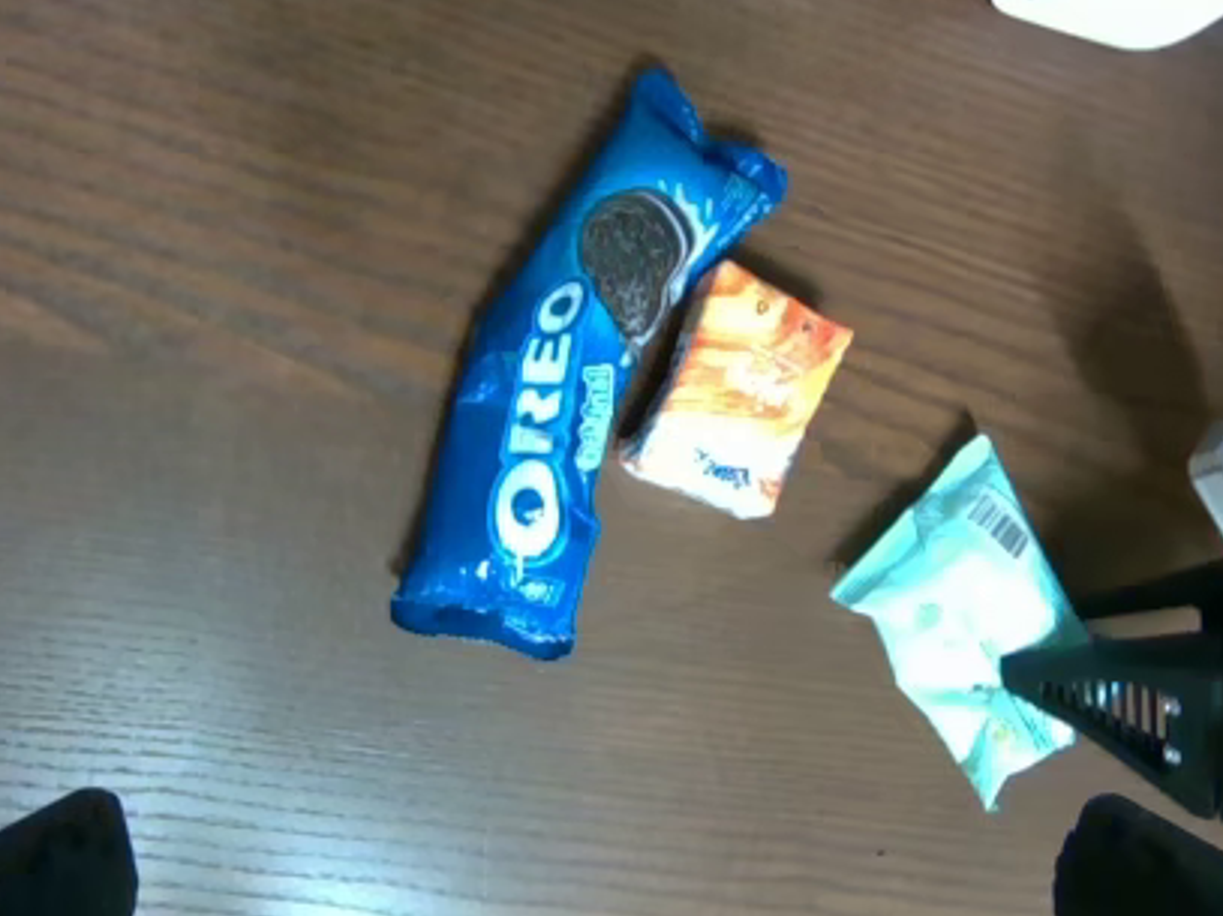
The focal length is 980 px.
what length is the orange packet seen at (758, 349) About 7.2 cm.
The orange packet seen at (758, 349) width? About 5.0 cm.
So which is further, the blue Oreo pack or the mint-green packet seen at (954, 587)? It's the mint-green packet.
